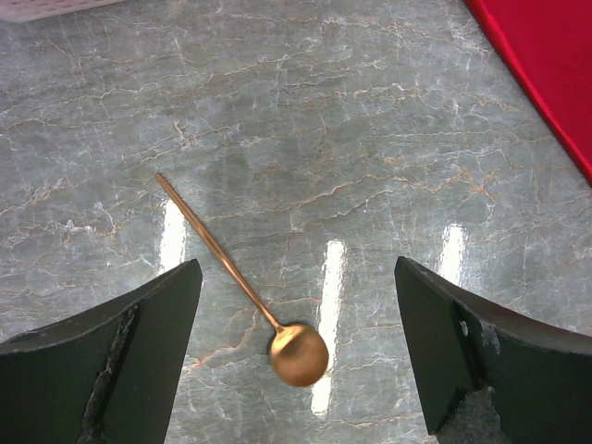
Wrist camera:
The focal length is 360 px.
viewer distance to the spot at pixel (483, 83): 34.1 cm
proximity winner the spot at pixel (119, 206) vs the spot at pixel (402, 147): The spot at pixel (119, 206)
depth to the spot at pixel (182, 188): 29.1 cm
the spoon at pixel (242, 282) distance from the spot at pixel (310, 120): 14.8 cm
